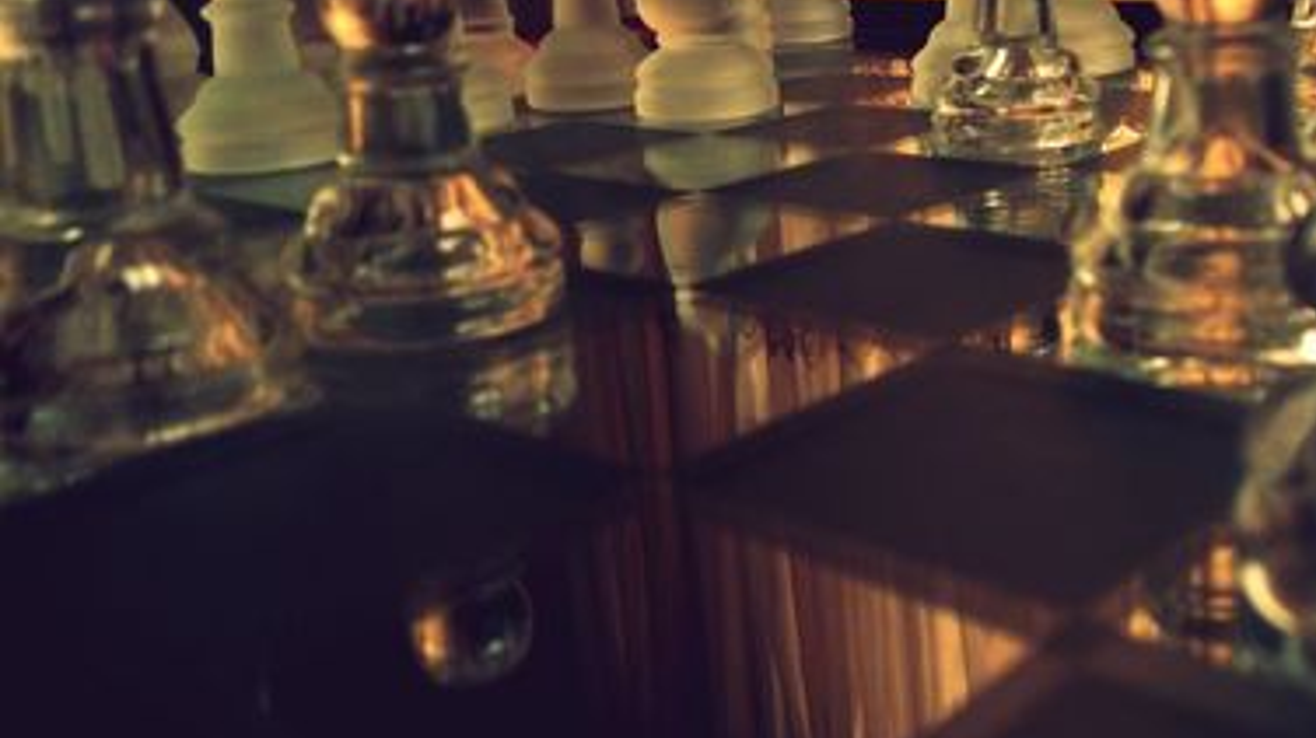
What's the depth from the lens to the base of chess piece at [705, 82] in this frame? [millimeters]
376 millimeters
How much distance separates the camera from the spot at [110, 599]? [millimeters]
197 millimeters
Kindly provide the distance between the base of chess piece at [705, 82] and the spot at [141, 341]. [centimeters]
15.6 centimeters
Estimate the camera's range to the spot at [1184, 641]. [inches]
7.3 inches
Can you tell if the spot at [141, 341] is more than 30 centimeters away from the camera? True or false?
False
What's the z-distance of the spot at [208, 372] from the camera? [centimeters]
23.2 centimeters
